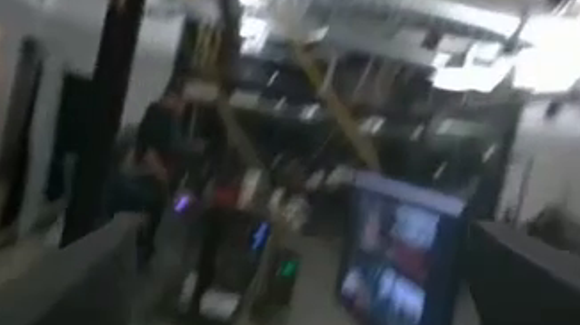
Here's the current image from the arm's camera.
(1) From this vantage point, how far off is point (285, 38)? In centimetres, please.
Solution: 470
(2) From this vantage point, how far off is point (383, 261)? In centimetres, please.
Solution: 135
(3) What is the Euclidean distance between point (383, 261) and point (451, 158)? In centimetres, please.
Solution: 384
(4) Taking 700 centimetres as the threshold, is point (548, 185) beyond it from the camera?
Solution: no
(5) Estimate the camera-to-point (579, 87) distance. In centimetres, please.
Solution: 498
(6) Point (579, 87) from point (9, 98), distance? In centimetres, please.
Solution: 510
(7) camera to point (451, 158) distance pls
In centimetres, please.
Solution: 501
